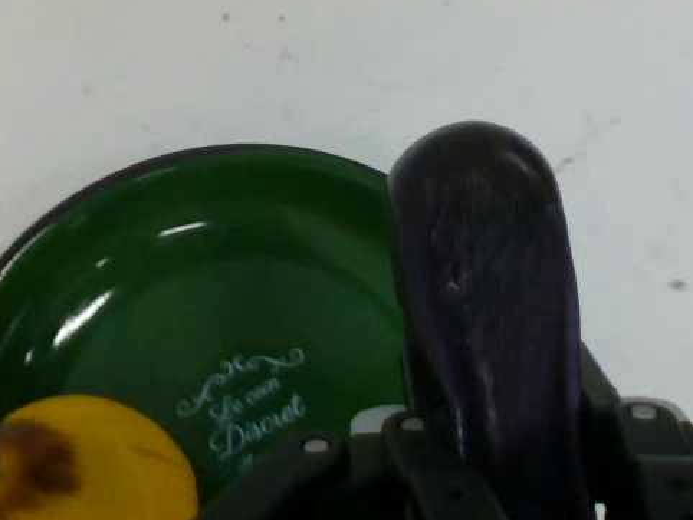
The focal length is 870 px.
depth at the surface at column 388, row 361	0.34 m
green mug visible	false
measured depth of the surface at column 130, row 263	0.35 m
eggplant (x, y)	column 495, row 321
